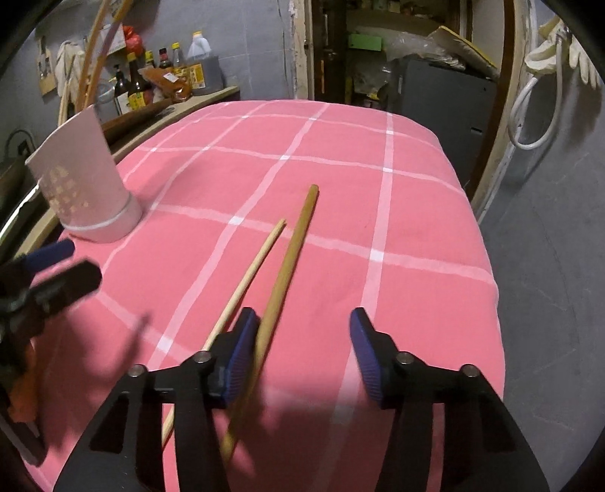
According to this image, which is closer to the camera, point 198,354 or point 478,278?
point 198,354

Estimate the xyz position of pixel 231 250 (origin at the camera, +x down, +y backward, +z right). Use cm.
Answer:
(-0.2, -16.0, -4.9)

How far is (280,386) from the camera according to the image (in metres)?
0.101

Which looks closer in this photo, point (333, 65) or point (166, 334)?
point (166, 334)

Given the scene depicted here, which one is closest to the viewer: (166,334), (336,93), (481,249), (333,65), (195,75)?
(166,334)

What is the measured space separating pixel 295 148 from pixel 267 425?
0.253 metres

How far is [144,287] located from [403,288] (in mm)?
180

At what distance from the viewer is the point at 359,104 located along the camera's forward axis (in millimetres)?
1481

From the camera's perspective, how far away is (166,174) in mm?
231

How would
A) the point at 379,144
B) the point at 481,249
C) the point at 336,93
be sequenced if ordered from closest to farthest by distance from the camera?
the point at 481,249 → the point at 379,144 → the point at 336,93

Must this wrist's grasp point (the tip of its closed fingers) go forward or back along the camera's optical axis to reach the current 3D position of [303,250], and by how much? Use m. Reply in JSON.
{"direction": "forward", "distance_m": 0.028}

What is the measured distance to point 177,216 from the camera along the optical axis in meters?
0.188

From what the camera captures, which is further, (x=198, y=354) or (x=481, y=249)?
(x=481, y=249)

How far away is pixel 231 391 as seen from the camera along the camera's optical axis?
0.226 ft

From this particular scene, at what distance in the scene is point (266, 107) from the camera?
0.334 metres

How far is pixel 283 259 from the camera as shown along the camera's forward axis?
0.153 metres

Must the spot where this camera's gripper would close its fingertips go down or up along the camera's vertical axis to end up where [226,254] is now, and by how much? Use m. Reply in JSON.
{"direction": "up", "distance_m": 0.035}

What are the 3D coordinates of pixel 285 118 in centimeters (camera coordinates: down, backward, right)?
(-19.4, -29.7, -2.2)

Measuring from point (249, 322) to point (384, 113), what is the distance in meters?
0.390

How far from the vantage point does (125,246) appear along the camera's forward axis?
0.561 ft

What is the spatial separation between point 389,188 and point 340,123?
15.3 cm

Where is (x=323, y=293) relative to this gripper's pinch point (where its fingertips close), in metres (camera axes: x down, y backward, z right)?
(-0.013, -0.007, 0.012)

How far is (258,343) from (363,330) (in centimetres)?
5.3

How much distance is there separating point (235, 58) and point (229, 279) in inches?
32.28

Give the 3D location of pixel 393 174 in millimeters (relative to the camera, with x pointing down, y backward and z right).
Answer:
(-77, -207, 91)

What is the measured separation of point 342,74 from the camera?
1.155m

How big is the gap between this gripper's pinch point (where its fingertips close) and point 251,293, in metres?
0.034
